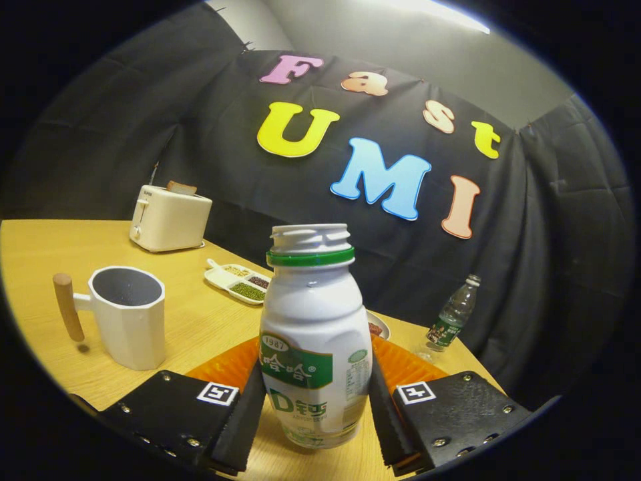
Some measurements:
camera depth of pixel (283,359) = 80 mm
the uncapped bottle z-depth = 78 mm
